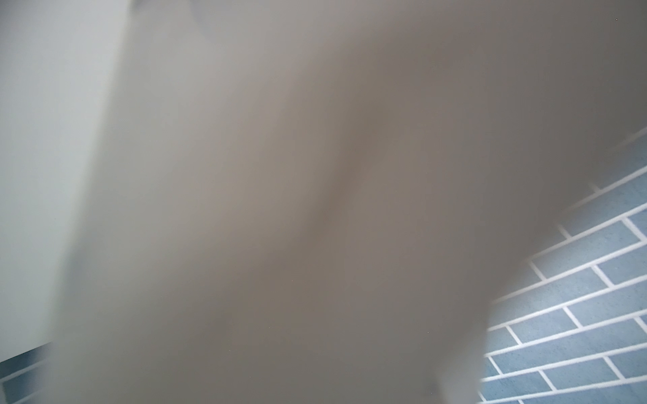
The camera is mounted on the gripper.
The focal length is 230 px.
Estimate the distance between the camera and the point at 358,368. Measure in mm. Leave out the unit. -> 109
Do you think the point at 308,352 or the point at 554,352 is closer to the camera? -> point at 308,352
The point at 575,348 is how far from the camera (mm)? Leave out the unit. -> 407
How far from the point at 575,348 is the point at 558,358 (mm)? Leave out the unit. -> 32
Report the depth value at the point at 577,244. Measure in mm. Leave out the unit. -> 363
depth of the point at 595,351
Measure in mm. Leave out the unit. -> 395
